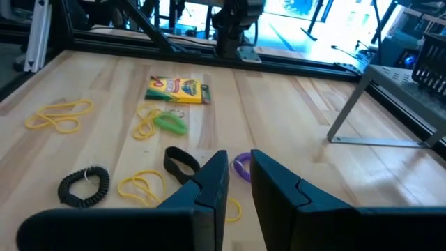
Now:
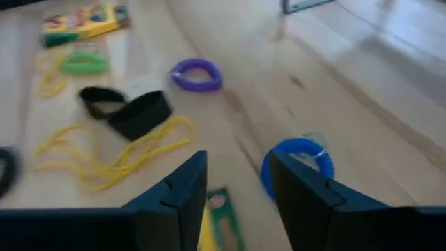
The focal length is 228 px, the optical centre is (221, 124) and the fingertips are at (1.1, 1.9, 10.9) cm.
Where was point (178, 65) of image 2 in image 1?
[241, 154]
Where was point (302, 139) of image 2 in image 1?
out of view
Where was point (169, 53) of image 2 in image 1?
[233, 138]
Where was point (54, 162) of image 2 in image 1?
[133, 194]
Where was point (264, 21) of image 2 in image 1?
[311, 141]
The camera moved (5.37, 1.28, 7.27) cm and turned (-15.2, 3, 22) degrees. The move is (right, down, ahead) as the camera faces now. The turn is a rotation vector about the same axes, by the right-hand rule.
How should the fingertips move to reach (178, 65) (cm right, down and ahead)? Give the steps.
Match in image 1: (241, 154)
Lens distortion: small
Corrected for the turn = (241, 154) rotated by (15.2, -3, -22) degrees = (228, 87)
Disparity in x = 228 − 178 = 50 px
Pixels from centre = 228 − 221 = 7 px
Depth = (focal length × move right − pixels from centre × move ahead) / disparity = (228 × 5.37 − 7 × 7.27) / 50 = (1224.36 − 50.89) / 50 = 1173.47 / 50 = 23.5 cm
Right of the camera = (x − centre x) × depth / focal length = (178 − 221) × 23.5 / 228 = -4.4 cm
Down from the camera = (y − centre y) × depth / focal length = (65 − 124) × 23.5 / 228 = -6.1 cm
From the fingertips = (right, down, depth) − fingertips = (-4.4, -6.1, 23.5) − (1.1, 1.9, 10.9) = (-5.5, -8.0, 12.6) cm
If I closed now, would that point be between the fingertips? no
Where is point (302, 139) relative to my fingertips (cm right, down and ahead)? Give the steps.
Match in image 1: out of view, so can't triangulate
Depth ≈ 18.1 cm
Right of the camera = (x − centre x) × depth / focal length = (302 − 221) × 18.1 / 228 = 6.4 cm
Down from the camera = (y − centre y) × depth / focal length = (139 − 124) × 18.1 / 228 = 1.2 cm
From the fingertips = (right, down, depth) − fingertips = (6.4, 1.2, 18.1) − (1.1, 1.9, 10.9) = (5.3, -0.7, 7.2) cm
If I closed now, would that point be between the fingertips? no
